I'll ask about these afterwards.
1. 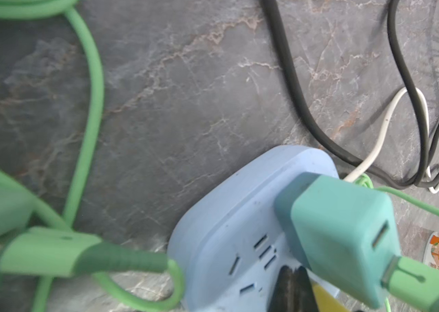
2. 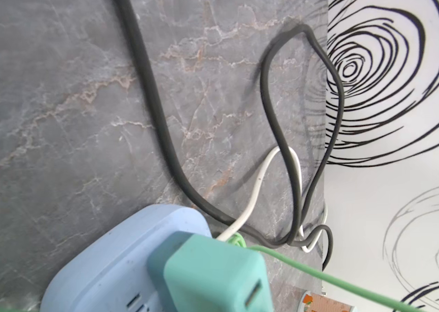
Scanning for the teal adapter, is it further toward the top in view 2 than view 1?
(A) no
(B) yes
A

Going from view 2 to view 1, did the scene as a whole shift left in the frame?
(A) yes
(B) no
B

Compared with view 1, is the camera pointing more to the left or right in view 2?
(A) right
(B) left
A

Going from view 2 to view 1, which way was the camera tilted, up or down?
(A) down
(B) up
A

